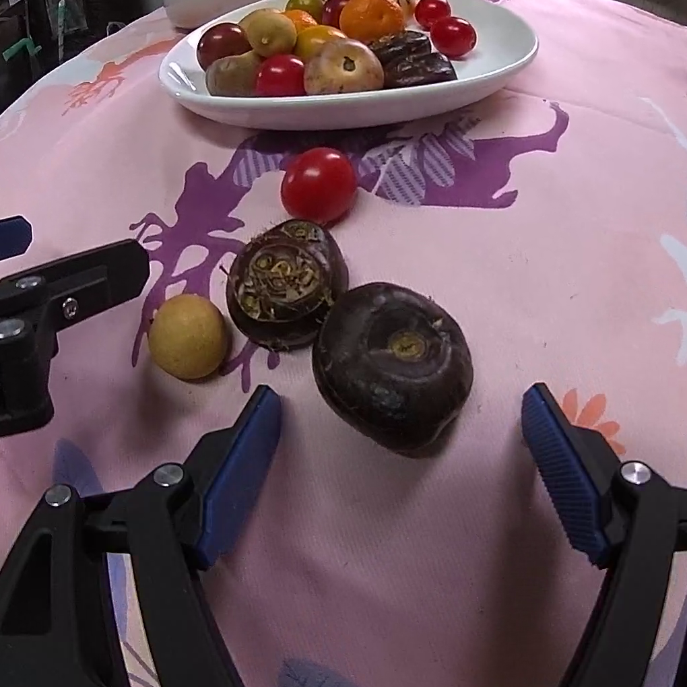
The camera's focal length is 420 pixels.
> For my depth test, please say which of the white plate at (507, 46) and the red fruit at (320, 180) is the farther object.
white plate
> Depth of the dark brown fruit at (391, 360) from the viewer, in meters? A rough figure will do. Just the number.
0.11
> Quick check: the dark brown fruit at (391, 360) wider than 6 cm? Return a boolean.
false
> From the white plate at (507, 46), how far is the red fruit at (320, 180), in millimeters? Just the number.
185
